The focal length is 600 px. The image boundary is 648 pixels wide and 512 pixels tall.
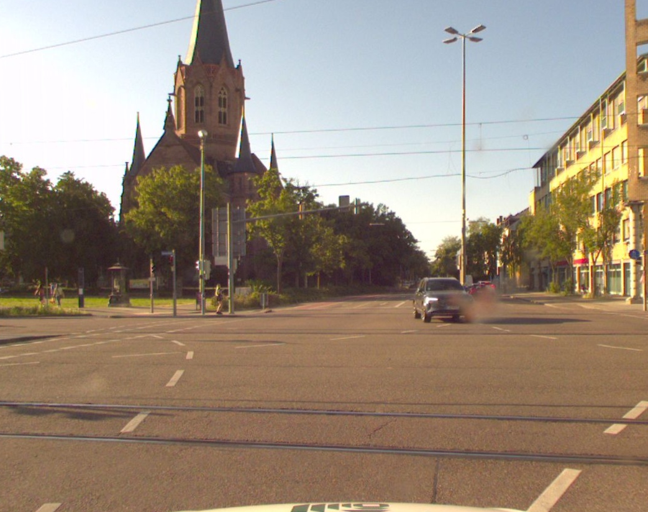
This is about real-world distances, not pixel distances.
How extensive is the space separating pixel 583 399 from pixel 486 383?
1.49m

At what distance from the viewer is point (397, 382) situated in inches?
340

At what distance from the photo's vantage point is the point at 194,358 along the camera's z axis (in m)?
11.9

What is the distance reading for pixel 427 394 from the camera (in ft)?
25.4

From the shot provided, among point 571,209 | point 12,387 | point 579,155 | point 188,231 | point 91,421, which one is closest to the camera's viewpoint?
point 91,421

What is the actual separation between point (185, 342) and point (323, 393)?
8.31m

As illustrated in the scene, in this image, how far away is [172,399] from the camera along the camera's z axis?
7893 mm

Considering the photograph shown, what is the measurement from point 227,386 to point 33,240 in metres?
73.7

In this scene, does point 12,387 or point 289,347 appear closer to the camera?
point 12,387

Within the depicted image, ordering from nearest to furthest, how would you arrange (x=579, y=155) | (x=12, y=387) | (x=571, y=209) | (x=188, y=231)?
(x=12, y=387) < (x=571, y=209) < (x=188, y=231) < (x=579, y=155)

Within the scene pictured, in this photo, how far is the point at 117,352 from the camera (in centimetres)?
1328

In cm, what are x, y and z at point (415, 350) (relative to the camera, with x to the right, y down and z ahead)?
(195, 202, 1284)

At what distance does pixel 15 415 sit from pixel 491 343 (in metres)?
10.7

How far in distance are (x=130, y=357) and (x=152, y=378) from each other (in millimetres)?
2848

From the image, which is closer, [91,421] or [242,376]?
[91,421]

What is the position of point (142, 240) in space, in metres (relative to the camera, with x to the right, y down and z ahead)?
(-19.87, -1.62, 66.27)

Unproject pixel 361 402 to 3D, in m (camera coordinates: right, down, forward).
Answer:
(0.46, 1.83, 7.54)

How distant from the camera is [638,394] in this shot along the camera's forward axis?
299 inches

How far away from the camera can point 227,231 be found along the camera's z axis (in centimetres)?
3566

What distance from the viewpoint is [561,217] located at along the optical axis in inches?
2295

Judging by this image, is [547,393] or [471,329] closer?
[547,393]

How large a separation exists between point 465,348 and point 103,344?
29.4ft

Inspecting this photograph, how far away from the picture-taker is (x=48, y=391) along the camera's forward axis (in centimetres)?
858
